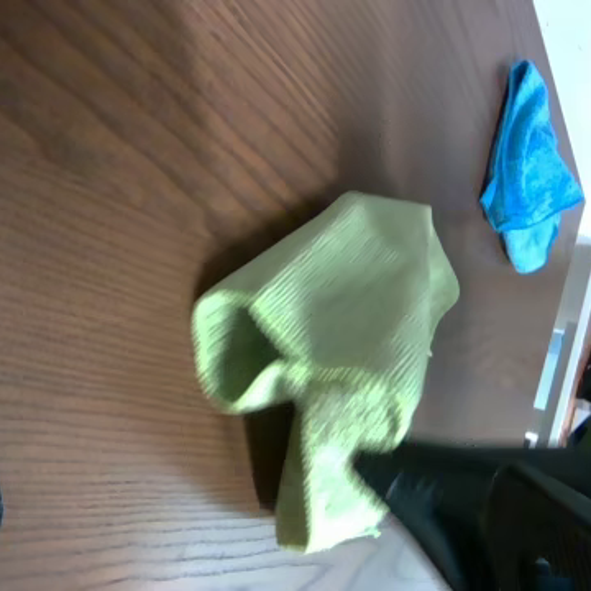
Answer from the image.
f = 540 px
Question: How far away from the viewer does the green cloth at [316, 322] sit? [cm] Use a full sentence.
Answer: The scene depth at the green cloth at [316, 322] is 22.2 cm.

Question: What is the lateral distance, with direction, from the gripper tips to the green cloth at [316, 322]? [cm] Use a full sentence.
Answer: Measured sideways from the fingers, the position of the green cloth at [316, 322] is 3.3 cm to the right.

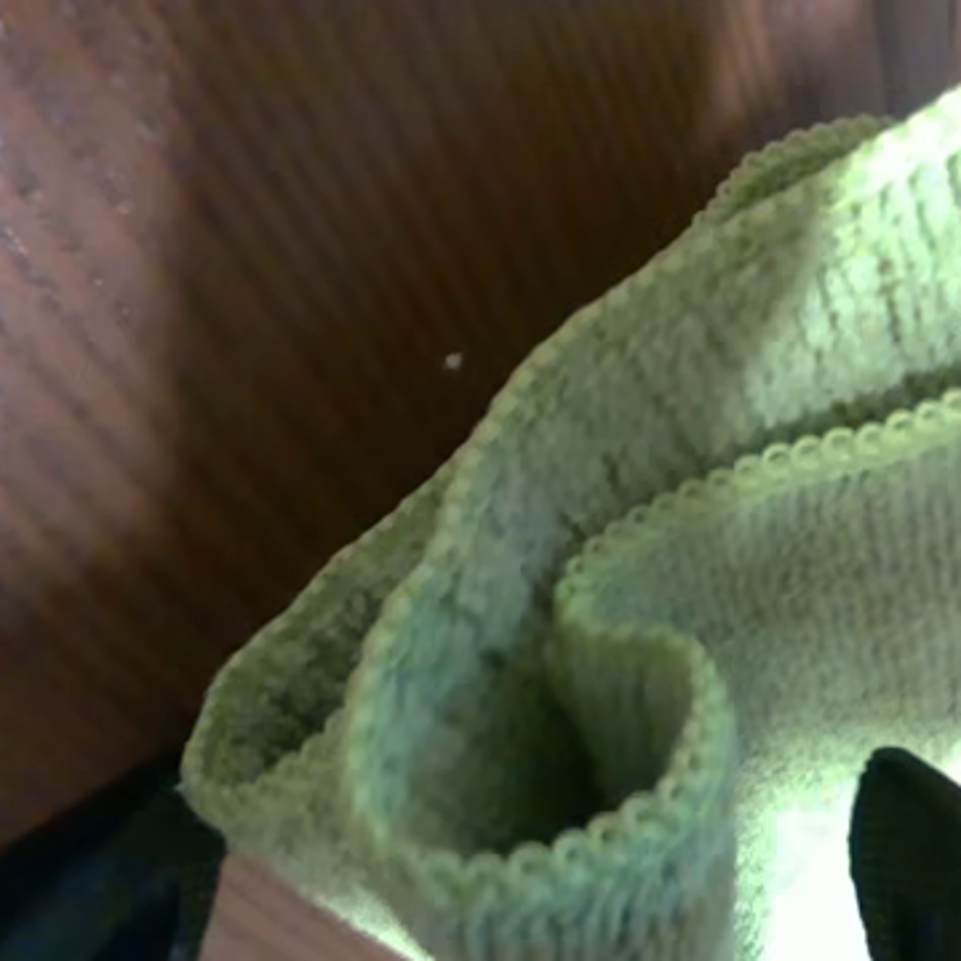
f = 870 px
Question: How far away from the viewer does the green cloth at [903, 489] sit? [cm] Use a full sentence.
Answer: The scene depth at the green cloth at [903, 489] is 8.4 cm.

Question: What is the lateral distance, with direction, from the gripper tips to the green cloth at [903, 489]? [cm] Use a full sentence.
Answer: Measured sideways from the fingers, the position of the green cloth at [903, 489] is 3.7 cm to the right.

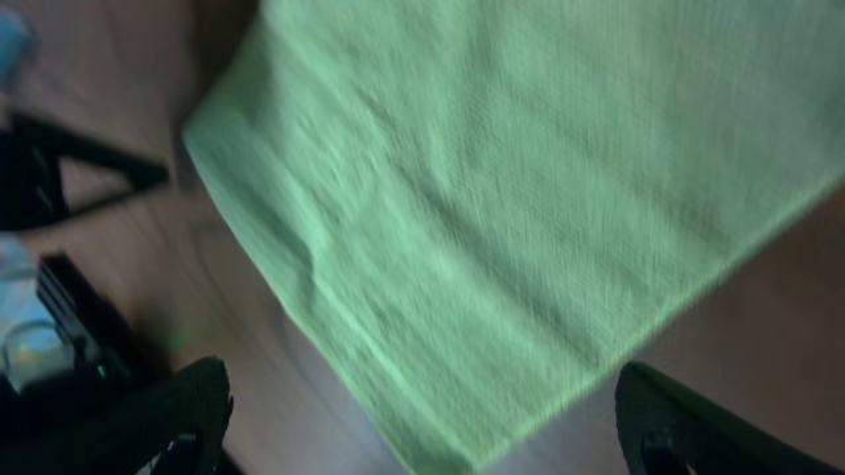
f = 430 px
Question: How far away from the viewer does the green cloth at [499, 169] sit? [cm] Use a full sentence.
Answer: The scene depth at the green cloth at [499, 169] is 21.6 cm.

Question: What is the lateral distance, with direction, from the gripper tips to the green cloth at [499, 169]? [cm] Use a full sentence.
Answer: Measured sideways from the fingers, the position of the green cloth at [499, 169] is 4.0 cm to the right.

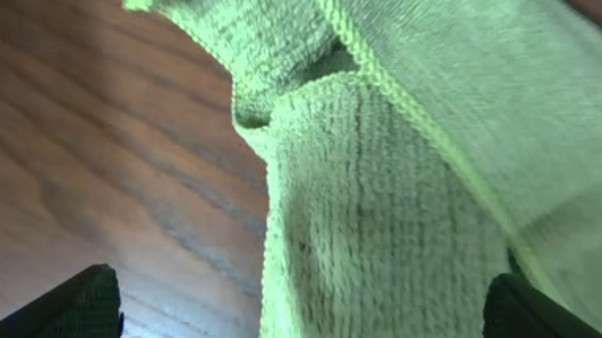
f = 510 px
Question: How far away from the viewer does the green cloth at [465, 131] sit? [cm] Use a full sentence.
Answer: The scene depth at the green cloth at [465, 131] is 13.0 cm.

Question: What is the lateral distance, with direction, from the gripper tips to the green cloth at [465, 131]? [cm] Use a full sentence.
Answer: Measured sideways from the fingers, the position of the green cloth at [465, 131] is 4.2 cm to the right.

